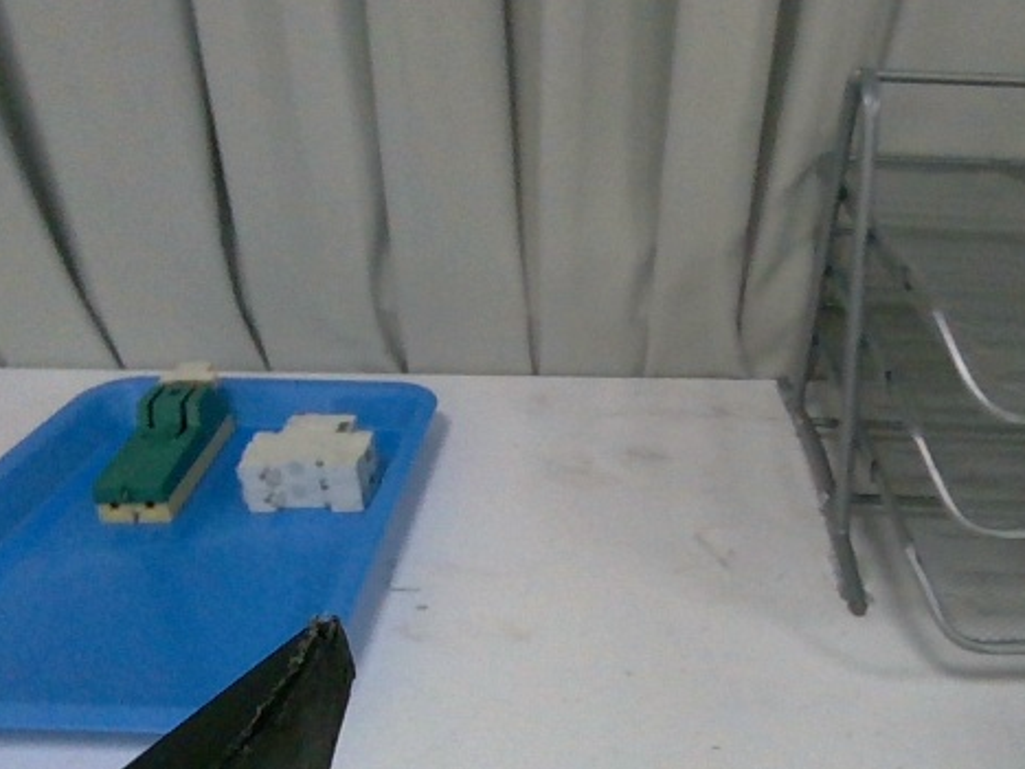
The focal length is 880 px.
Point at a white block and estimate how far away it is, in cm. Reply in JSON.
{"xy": [303, 469], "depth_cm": 56.5}
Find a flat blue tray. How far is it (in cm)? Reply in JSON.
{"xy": [38, 585], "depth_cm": 51.7}
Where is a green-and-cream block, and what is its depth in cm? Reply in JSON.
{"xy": [159, 451], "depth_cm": 58.5}
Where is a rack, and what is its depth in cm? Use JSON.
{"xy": [857, 348], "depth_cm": 50.7}
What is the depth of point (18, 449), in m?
0.589
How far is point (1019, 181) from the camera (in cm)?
64.8
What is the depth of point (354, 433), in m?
0.591
